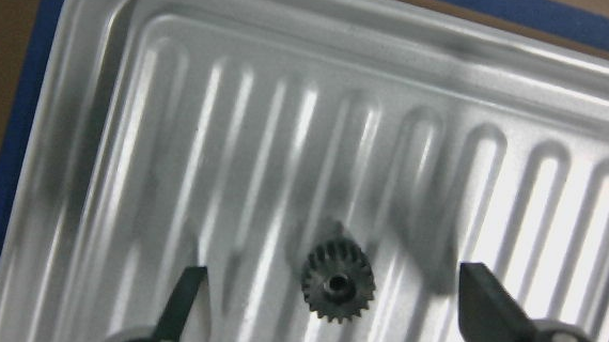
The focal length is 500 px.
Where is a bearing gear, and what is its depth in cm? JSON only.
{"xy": [339, 285], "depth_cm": 14.7}
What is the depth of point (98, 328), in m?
0.158
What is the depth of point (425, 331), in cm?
15.7
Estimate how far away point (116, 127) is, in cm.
15.3
